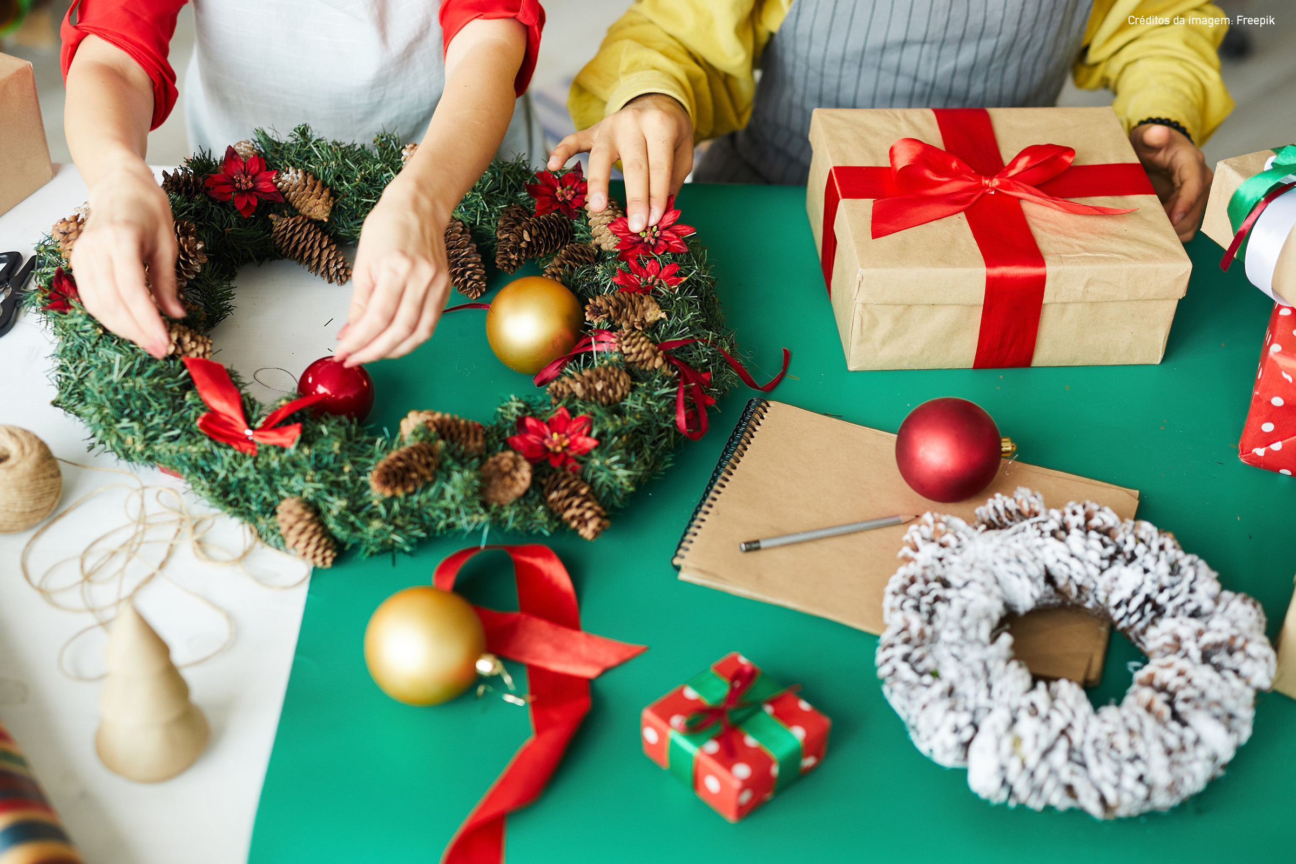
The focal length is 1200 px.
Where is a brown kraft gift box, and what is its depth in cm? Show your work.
Pixel: (949, 263)
Endpoints: (811, 227), (1187, 274)
Size in the image = √((1187 - 811)² + (274 - 227)²) = 379 px
Real size ≈ 26.1 cm
Depth = focal length · real size / size in the image = 1200 · 26.1 / 379 = 82.6 cm
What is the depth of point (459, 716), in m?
0.646
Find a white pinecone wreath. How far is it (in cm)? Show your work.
Pixel: (1059, 714)
Endpoints: (884, 601), (1254, 710)
Size in the image = √((1254 - 884)² + (710 - 601)²) = 386 px
Real size ≈ 20.0 cm
Depth = focal length · real size / size in the image = 1200 · 20.0 / 386 = 62.2 cm
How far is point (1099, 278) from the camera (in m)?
0.806
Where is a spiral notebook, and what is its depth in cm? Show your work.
Pixel: (859, 566)
Endpoints: (708, 488), (1108, 625)
Size in the image = √((1108 - 708)² + (625 - 488)²) = 423 px
Real size ≈ 26.1 cm
Depth = focal length · real size / size in the image = 1200 · 26.1 / 423 = 74.0 cm
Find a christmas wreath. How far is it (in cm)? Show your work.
Pixel: (431, 447)
Endpoints: (57, 343), (773, 385)
Size in the image = √((773 - 57)² + (385 - 343)²) = 717 px
Real size ≈ 44.3 cm
Depth = focal length · real size / size in the image = 1200 · 44.3 / 717 = 74.1 cm
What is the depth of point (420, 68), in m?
1.040
